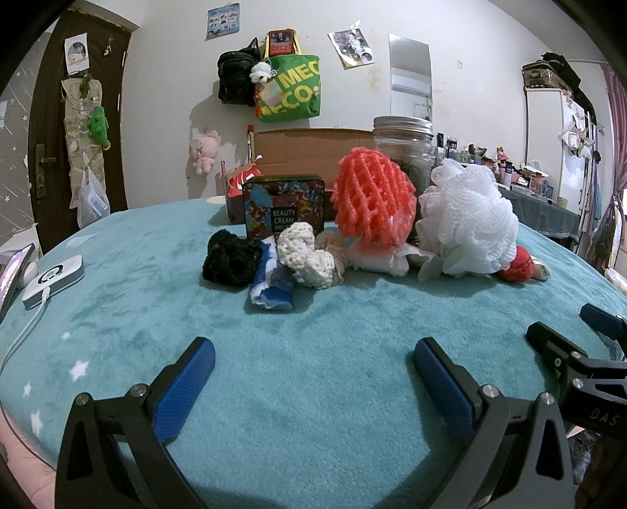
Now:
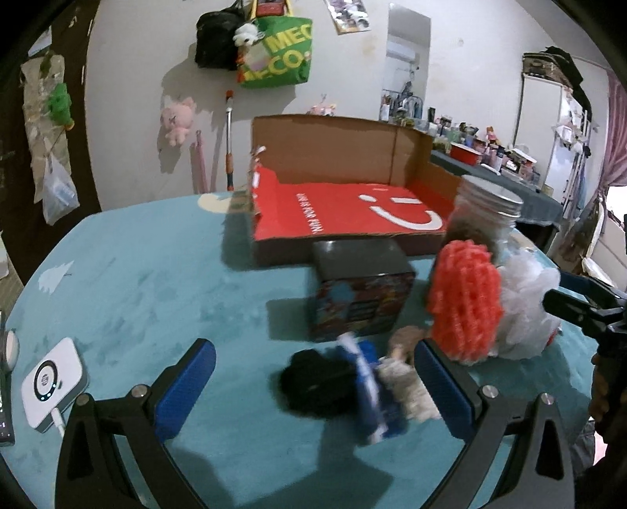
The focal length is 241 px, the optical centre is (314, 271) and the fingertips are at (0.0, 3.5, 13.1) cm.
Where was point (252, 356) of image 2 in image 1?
[200, 260]
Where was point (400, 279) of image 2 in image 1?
[308, 186]
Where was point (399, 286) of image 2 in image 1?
[310, 194]
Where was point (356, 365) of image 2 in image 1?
[266, 251]
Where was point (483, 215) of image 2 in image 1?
[397, 142]
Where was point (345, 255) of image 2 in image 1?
[269, 176]
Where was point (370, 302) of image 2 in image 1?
[289, 209]
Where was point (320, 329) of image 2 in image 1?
[251, 236]
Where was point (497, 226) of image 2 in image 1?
[412, 148]
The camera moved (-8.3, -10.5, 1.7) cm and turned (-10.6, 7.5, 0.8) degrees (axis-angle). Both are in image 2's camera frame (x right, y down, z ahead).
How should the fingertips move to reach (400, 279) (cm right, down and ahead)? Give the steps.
In image 1: (308, 186)
Lens distortion: small
With the camera's turn undone = (308, 186) rotated by (10.6, -7.5, -0.8) degrees = (272, 130)
Parallax in y = 130 − 279 = -149 px
Pixels from centre = 130 − 271 = -141 px
Depth = (focal length × move down − pixels from centre × move ahead) ÷ parallax = (241 × (-10.5) − (-141) × 1.7) ÷ (-149) = (-2530.5 − (-239.7)) ÷ (-149) = -2290.8 ÷ (-149) = 15.4 cm
Right of the camera ≈ 5.7 cm
Down from the camera ≈ 0.5 cm
From the fingertips = (right, down, depth) − fingertips = (5.7, 0.5, 15.4) − (0.0, 3.5, 13.1) = (5.7, -3.0, 2.3) cm
Between the fingers? no
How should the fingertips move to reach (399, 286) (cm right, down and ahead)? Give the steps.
In image 1: (310, 194)
Lens distortion: small
With the camera's turn undone = (310, 194) rotated by (10.6, -7.5, -0.8) degrees = (275, 140)
Parallax in y = 140 − 286 = -146 px
Pixels from centre = 140 − 271 = -131 px
Depth = (focal length × move down − pixels from centre × move ahead) ÷ parallax = (241 × (-10.5) − (-131) × 1.7) ÷ (-146) = (-2530.5 − (-222.7)) ÷ (-146) = -2307.8 ÷ (-146) = 15.8 cm
Right of the camera ≈ 5.9 cm
Down from the camera ≈ 1.0 cm
From the fingertips = (right, down, depth) − fingertips = (5.9, 1.0, 15.8) − (0.0, 3.5, 13.1) = (5.9, -2.5, 2.7) cm
Between the fingers? no
